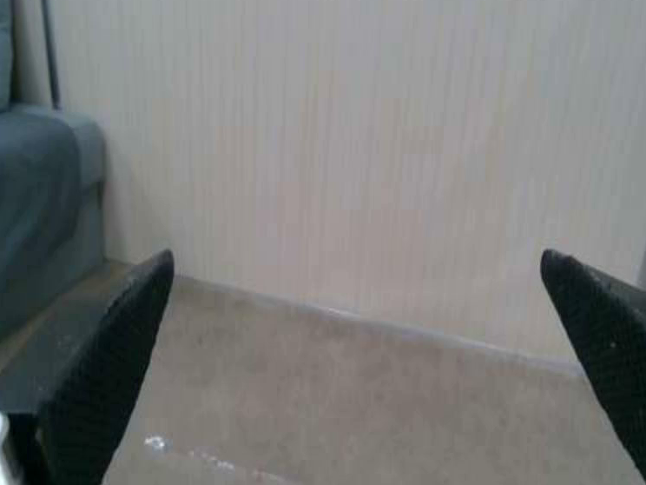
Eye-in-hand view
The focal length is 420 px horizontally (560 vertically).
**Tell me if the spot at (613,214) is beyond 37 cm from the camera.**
yes

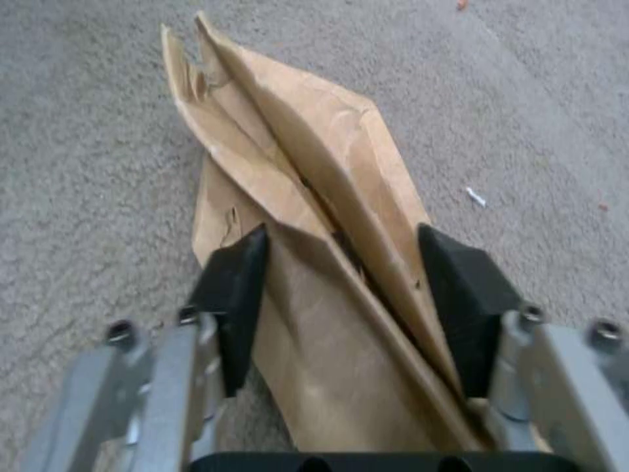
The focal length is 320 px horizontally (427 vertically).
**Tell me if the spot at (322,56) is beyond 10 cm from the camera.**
yes

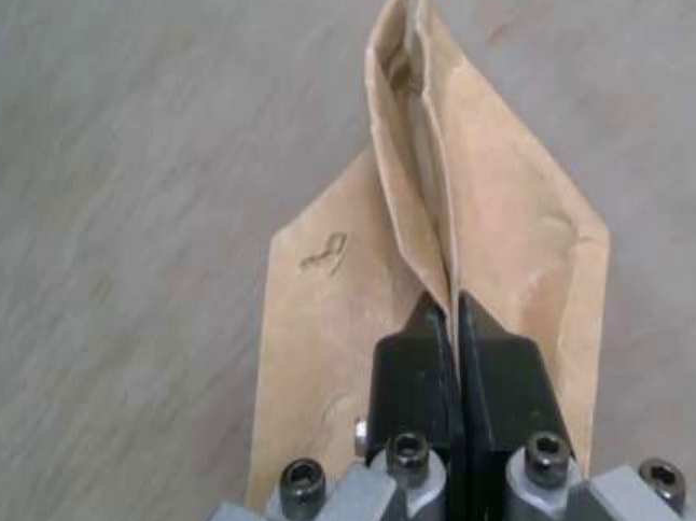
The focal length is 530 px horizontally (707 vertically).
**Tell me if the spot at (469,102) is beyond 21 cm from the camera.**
no

